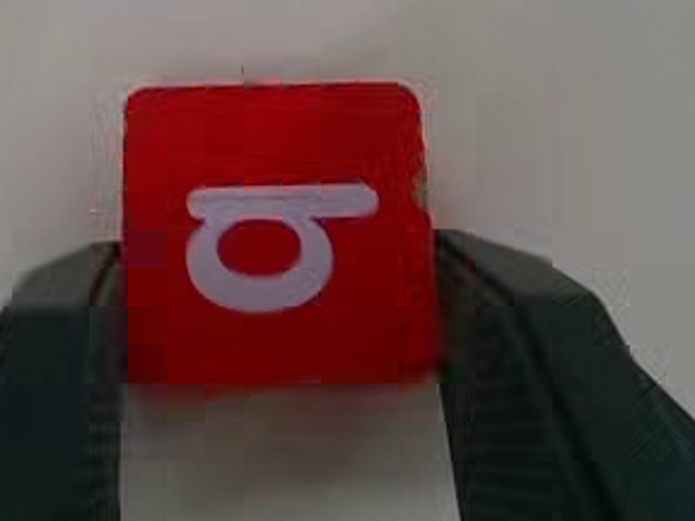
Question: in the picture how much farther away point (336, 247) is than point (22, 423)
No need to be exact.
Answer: approx. 1 in

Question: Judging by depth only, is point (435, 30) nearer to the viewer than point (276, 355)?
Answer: no

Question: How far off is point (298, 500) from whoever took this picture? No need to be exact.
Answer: approx. 4 in

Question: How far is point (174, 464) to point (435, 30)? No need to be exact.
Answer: approx. 2 in

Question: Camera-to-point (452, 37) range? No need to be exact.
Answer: approx. 4 in

